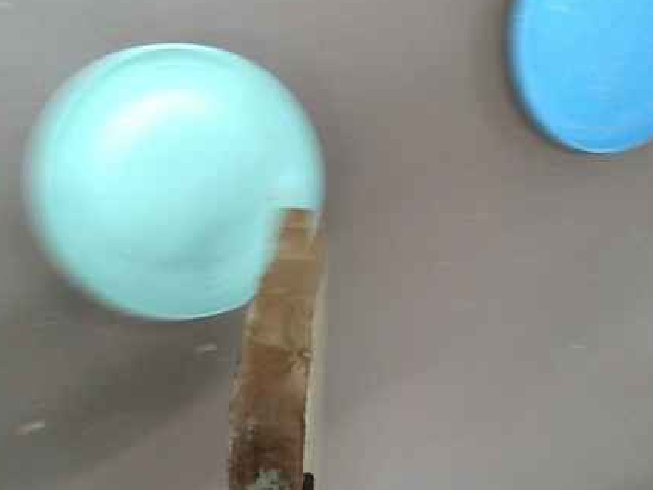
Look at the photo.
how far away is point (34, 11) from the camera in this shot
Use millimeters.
405 mm

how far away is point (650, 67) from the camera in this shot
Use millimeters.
538 mm

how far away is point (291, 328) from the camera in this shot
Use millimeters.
146 mm

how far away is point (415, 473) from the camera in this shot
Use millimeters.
593 mm

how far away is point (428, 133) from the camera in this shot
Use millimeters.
502 mm

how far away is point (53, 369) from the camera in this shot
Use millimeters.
469 mm

